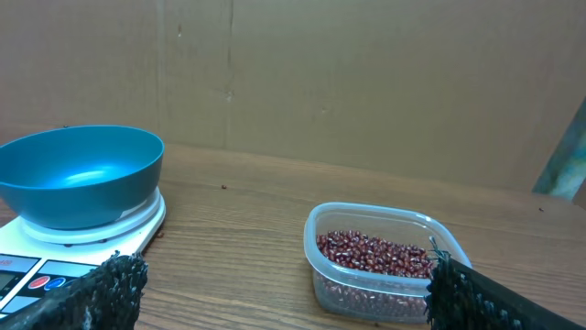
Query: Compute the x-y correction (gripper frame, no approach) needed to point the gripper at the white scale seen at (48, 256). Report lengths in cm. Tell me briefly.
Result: You'd move 24.4 cm to the left and 13.6 cm down.
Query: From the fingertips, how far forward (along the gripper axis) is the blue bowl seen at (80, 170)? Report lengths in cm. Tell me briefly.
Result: Close to 28.0 cm.
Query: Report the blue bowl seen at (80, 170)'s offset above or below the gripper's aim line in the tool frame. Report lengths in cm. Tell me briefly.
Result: It's 10.1 cm down.
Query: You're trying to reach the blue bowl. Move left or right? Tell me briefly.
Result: Going by the photo, left.
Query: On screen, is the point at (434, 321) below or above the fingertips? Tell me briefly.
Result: The point at (434, 321) appears below the fingertips in the 2D image.
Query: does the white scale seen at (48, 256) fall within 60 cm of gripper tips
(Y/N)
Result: Y
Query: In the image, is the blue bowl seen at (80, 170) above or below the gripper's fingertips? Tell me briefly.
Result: In the image, the blue bowl seen at (80, 170) is above the gripper's fingertips.
